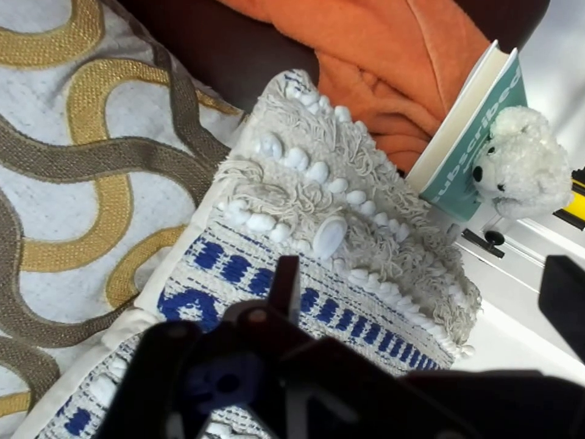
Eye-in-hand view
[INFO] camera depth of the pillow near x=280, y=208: 298 mm
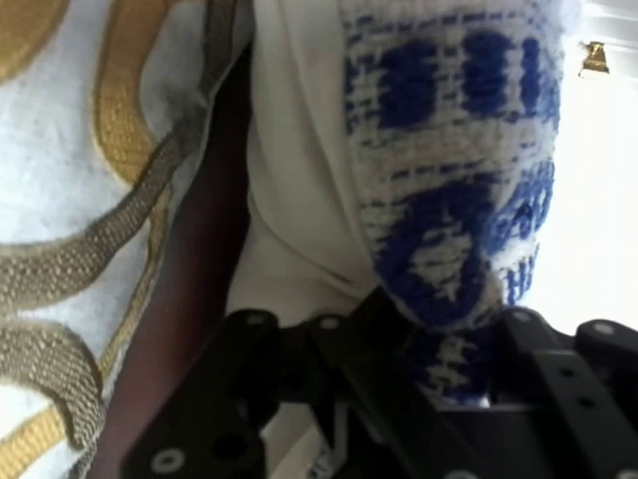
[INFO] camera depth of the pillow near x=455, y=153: 108 mm
